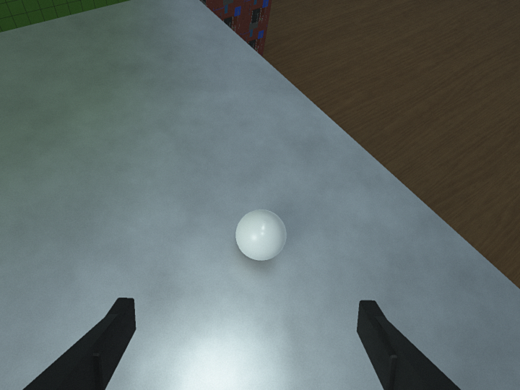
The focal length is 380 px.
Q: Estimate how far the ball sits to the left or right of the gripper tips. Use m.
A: About 0.009m to the right, I think.
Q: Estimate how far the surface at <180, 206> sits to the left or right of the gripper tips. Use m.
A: About 0.064m to the left, I think.
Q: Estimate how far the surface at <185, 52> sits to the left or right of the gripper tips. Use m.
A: About 0.080m to the left, I think.
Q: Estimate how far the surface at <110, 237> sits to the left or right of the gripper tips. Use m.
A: About 0.119m to the left, I think.
